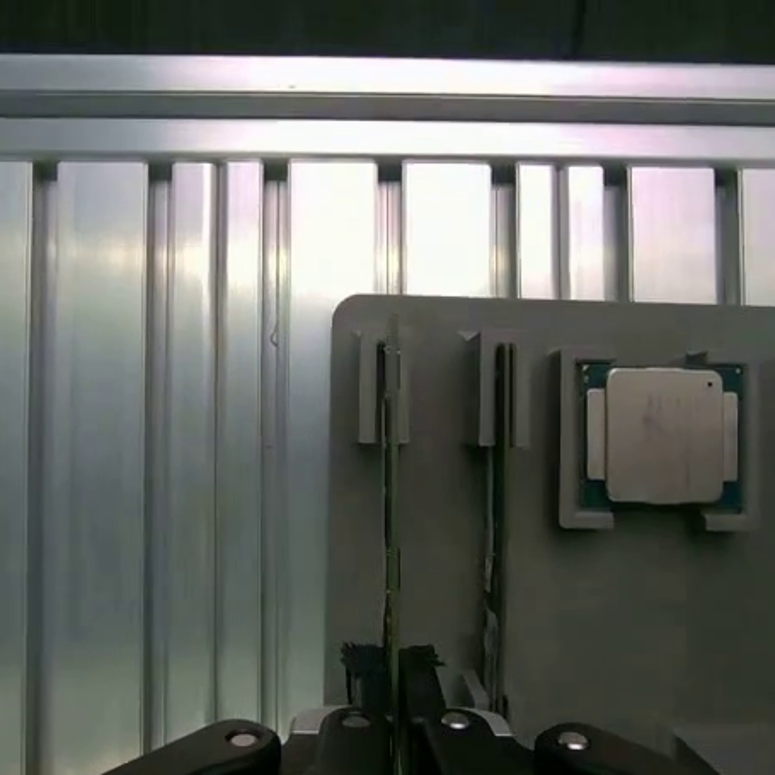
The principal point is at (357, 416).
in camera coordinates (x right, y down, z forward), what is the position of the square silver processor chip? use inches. 3.8, 0.0, 8.2
